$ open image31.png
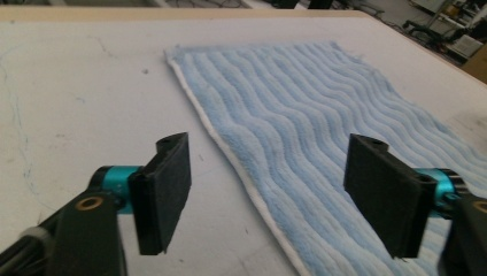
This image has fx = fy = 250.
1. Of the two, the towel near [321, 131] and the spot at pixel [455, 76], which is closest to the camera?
The towel near [321, 131].
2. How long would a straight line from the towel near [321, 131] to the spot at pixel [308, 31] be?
0.230 metres.
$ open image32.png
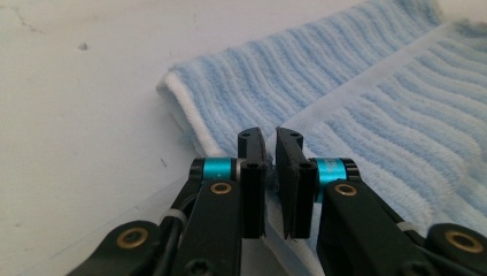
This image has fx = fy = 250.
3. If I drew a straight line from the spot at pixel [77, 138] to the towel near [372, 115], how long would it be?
0.170 metres.
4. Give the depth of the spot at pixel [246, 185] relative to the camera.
0.079 metres.
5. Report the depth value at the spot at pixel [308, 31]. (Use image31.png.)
0.388 metres.
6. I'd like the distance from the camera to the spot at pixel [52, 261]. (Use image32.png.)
0.094 metres.
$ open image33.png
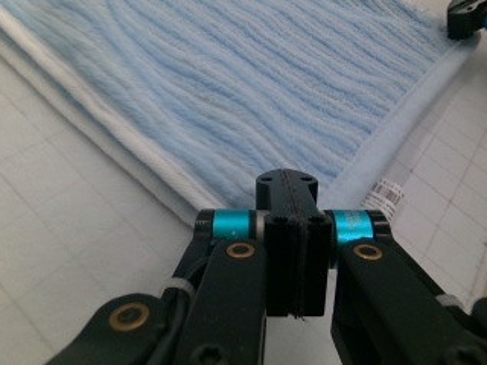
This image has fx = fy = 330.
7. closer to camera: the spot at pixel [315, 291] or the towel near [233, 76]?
The spot at pixel [315, 291].
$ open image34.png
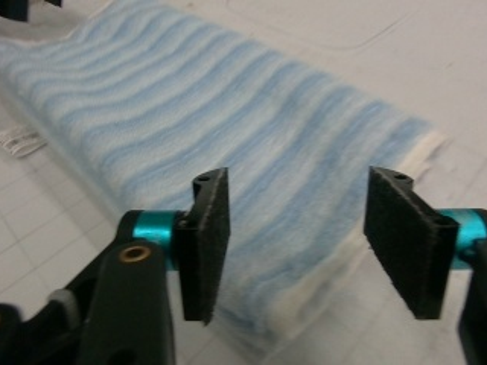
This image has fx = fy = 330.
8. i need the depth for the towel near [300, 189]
0.156 metres.
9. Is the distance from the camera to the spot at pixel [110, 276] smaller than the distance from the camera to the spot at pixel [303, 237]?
Yes.
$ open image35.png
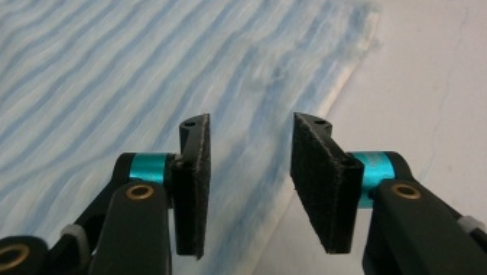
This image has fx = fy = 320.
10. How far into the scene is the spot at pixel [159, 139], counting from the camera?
0.152 metres.
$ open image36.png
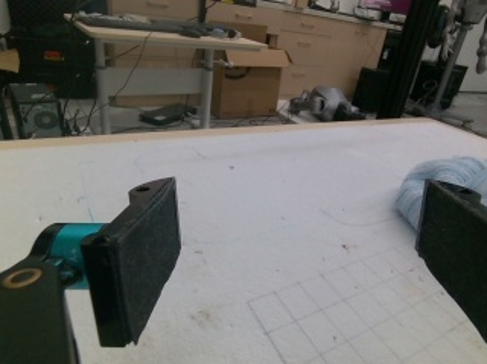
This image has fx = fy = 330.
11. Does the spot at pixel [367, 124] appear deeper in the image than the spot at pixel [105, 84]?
No.
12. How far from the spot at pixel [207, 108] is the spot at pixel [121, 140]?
1.724 metres.
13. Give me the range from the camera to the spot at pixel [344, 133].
0.518 metres.
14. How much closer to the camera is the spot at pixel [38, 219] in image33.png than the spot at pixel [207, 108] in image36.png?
1.957 metres.
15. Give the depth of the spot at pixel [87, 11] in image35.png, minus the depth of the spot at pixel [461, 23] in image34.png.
-0.049 metres.
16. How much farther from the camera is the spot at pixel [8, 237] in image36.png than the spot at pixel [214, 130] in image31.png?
0.043 metres.
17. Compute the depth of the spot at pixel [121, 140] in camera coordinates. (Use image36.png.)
0.398 metres.
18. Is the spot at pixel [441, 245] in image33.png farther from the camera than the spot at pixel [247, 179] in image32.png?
Yes.
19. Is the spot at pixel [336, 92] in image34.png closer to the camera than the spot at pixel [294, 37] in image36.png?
Yes.
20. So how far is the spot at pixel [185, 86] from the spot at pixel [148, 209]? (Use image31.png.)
0.164 metres.
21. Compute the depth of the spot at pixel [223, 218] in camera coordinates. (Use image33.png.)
0.086 metres.
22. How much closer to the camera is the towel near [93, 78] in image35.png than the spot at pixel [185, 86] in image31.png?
0.046 metres.
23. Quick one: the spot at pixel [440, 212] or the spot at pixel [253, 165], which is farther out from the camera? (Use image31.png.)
The spot at pixel [253, 165].
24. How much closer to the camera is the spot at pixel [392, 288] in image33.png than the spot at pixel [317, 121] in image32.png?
0.087 metres.
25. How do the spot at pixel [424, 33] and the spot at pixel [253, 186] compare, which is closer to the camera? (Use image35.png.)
The spot at pixel [253, 186].
